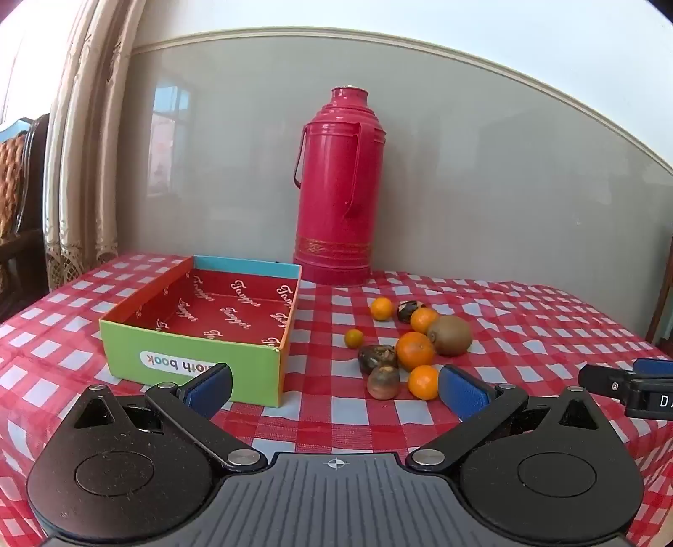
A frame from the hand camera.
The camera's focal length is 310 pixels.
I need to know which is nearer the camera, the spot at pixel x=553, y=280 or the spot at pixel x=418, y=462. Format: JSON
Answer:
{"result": "spot at pixel x=418, y=462"}
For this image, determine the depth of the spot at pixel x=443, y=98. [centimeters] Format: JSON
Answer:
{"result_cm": 59.4}
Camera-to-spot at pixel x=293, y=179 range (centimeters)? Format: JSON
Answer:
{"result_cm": 64.7}
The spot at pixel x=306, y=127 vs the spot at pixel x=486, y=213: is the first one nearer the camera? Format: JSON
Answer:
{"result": true}
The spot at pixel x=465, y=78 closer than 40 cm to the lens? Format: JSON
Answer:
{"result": false}
